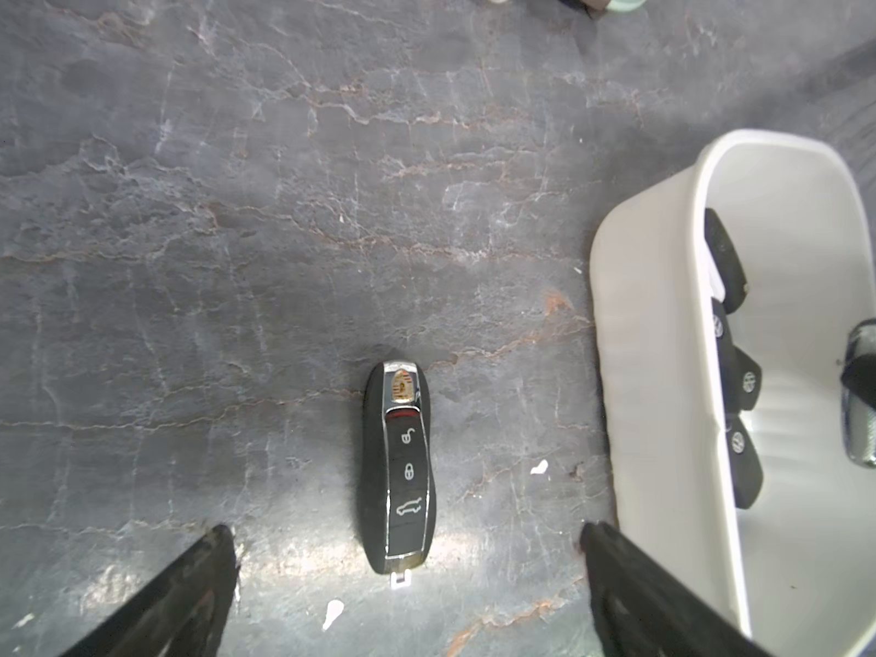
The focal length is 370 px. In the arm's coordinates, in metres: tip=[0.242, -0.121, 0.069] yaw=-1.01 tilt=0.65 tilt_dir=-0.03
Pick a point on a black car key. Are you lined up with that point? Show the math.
Black car key: pixel (396, 491)
Going straight down, the gripper lands at: (347, 469)
Offset right in the picture ~ 0.014 m
Offset up in the picture ~ -0.004 m
Picture right, in the arm's axes = (cos(yaw), sin(yaw)) = (cos(-1.01), sin(-1.01)) = (0.532, -0.847)
Picture up, in the arm's axes = (-sin(yaw), cos(yaw)) = (0.847, 0.532)
Move = offset right * picture right + offset up * picture up = 0.014 * (0.532, -0.847) + (-0.004) * (0.847, 0.532) = (0.004, -0.014) m
Goal = tip + move = (0.242, -0.121) + (0.004, -0.014) = (0.246, -0.135) m
Length of the move = sqrt(0.004**2 + (-0.014)**2) = 0.015 m
Lined up (within 0.02 m)? 0.015 < 0.02, so yes
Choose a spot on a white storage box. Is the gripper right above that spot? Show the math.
White storage box: pixel (790, 564)
Going straight down, the gripper lands at: (347, 469)
Offset right in the picture ~ 0.284 m
Offset up in the picture ~ -0.083 m
Picture right, in the arm's axes = (cos(yaw), sin(yaw)) = (cos(-1.01), sin(-1.01)) = (0.532, -0.847)
Picture up, in the arm's axes = (-sin(yaw), cos(yaw)) = (0.847, 0.532)
Move = offset right * picture right + offset up * picture up = 0.284 * (0.532, -0.847) + (-0.083) * (0.847, 0.532) = (0.081, -0.285) m
Goal = tip + move = (0.242, -0.121) + (0.081, -0.285) = (0.323, -0.406) m
Length of the move = sqrt(0.081**2 + (-0.285)**2) = 0.296 m
Lined up (within 0.02 m)? 0.296 >= 0.02, so no
